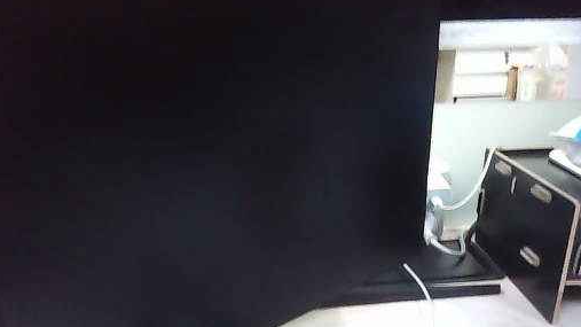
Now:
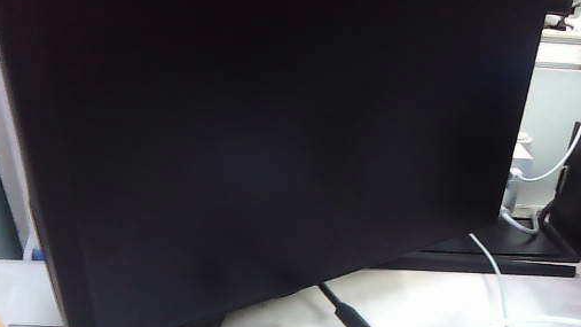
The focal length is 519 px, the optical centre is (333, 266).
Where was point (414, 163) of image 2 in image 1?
[332, 214]
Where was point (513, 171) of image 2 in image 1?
[434, 201]
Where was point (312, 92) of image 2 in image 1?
[223, 168]
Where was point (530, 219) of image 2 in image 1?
[457, 241]
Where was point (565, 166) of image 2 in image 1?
[482, 190]
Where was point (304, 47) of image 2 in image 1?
[209, 131]
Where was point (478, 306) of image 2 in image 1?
out of view
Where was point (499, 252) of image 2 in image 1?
[430, 278]
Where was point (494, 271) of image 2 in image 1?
[425, 297]
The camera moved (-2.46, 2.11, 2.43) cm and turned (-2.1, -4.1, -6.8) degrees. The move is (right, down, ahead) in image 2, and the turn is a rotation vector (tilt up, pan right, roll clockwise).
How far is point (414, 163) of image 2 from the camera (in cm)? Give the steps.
Same point in image 1: (332, 214)
Lens distortion: small
Without the rotation = (332, 214) rotated by (2.1, 4.1, 6.8) degrees = (377, 197)
Shift in x = 377 - 414 = -37 px
Pixels from centre = 377 - 333 = 44 px
Depth = (focal length * move right - pixels from centre * move ahead) / shift = (519 * (-2.46) - 44 * 2.43) / (-37) = (-1276.74 - 106.92) / (-37) = -1383.66 / (-37) = 37.4 cm
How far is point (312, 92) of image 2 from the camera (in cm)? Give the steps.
Same point in image 1: (223, 168)
Lens distortion: small
Without the rotation = (223, 168) rotated by (2.1, 4.1, 6.8) degrees = (274, 139)
Shift in y = 139 - 92 = 47 px
Pixels from centre = 139 - 266 = -127 px
Depth = (focal length * move down - pixels from centre * move ahead) / shift = (519 * 2.11 - (-127) * 2.43) / 47 = (1095.09 - (-308.61)) / 47 = 1403.7 / 47 = 29.9 cm
